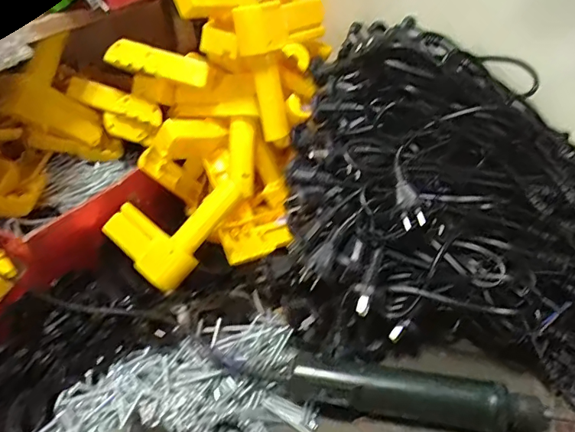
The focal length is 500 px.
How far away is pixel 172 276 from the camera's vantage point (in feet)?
1.821

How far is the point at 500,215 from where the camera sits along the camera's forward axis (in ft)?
1.560

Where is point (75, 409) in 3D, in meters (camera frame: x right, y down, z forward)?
(-0.179, 0.163, 0.421)

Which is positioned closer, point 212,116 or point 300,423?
point 300,423

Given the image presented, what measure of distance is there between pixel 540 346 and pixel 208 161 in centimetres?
42.9

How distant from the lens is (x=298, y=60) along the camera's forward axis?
527 mm

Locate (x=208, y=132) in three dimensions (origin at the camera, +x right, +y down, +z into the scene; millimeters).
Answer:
(-95, -100, 598)

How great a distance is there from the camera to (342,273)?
0.467m

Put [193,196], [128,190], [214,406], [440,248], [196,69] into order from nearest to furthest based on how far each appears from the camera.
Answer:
1. [214,406]
2. [440,248]
3. [196,69]
4. [128,190]
5. [193,196]

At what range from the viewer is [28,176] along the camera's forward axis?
0.600 meters

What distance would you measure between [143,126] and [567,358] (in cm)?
52.4

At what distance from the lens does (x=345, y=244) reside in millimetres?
461

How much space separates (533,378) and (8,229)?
1.827 ft

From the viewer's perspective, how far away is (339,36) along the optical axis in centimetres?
64.9

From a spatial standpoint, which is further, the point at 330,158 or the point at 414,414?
the point at 330,158

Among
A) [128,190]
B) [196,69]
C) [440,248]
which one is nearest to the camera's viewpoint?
[440,248]

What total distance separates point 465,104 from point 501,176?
7.7cm

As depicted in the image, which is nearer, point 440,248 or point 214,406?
point 214,406

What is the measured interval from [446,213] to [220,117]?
0.292m

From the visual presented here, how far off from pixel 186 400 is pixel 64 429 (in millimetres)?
98

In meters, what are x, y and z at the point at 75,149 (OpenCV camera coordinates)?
(-0.265, -0.083, 0.625)

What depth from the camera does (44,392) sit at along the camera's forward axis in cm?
42.5

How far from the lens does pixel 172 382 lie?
44.1 centimetres
